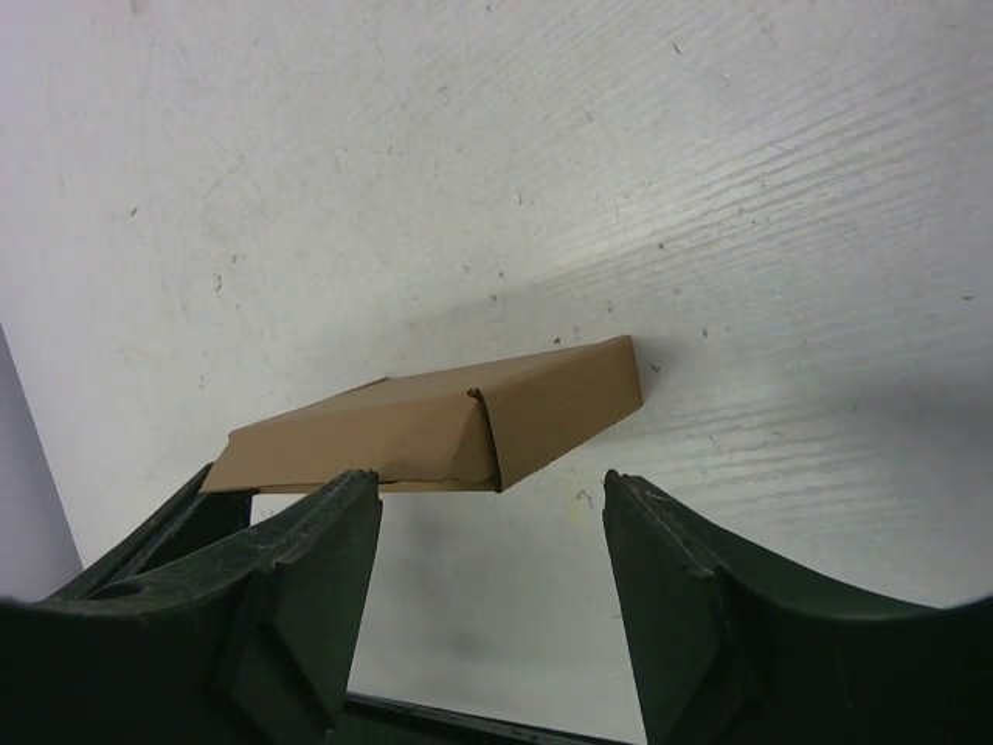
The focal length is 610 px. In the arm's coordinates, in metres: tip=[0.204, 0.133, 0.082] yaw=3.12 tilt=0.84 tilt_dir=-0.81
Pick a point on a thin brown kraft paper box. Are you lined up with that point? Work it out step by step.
Thin brown kraft paper box: pixel (481, 426)
Where the gripper would land, going straight down: (481, 447)
Gap right in the image ≈ 0.001 m
Gap up in the image ≈ 0.006 m
Image right, in the arm's axes = (cos(yaw), sin(yaw)) = (cos(3.12), sin(3.12)) = (-1.000, 0.022)
Image up, in the arm's axes = (-sin(yaw), cos(yaw)) = (-0.022, -1.000)
Move = gap right * image right + gap up * image up = 0.001 * (-1.000, 0.022) + 0.006 * (-0.022, -1.000) = (-0.001, -0.006) m
Target = tip + move = (0.204, 0.133) + (-0.001, -0.006) = (0.203, 0.127) m
Length of the move = sqrt((-0.001)^2 + (-0.006)^2) = 0.006 m
Lined up (within 0.02 m)? 0.006 < 0.02, so yes
